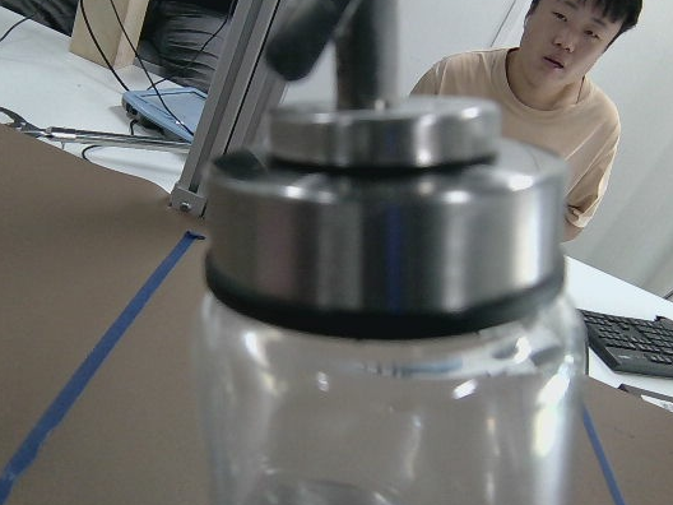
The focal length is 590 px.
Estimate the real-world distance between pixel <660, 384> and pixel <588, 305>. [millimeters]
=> roughly 199 mm
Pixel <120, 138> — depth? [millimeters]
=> roughly 823 mm
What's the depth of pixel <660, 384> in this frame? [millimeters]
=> roughly 936 mm
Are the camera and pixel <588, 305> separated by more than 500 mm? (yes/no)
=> yes
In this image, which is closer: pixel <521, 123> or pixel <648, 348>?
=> pixel <648, 348>
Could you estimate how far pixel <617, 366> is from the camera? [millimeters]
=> roughly 912 mm
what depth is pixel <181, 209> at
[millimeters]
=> roughly 556 mm
